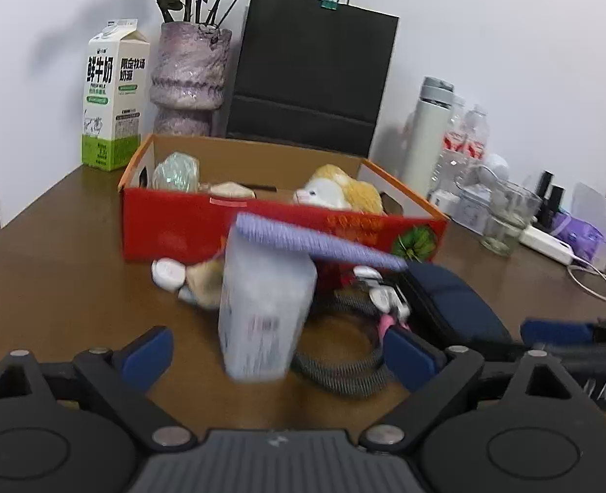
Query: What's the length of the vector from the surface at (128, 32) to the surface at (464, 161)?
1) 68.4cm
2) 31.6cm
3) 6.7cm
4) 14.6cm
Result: 1
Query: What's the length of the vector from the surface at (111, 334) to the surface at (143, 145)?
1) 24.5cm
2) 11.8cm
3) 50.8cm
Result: 1
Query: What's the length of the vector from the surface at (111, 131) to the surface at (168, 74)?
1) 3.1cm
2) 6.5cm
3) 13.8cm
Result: 3
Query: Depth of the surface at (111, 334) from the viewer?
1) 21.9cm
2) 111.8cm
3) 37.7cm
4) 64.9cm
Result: 1
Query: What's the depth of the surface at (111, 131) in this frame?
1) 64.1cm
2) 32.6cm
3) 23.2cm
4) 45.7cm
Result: 4
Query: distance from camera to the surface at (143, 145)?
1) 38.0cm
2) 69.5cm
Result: 1
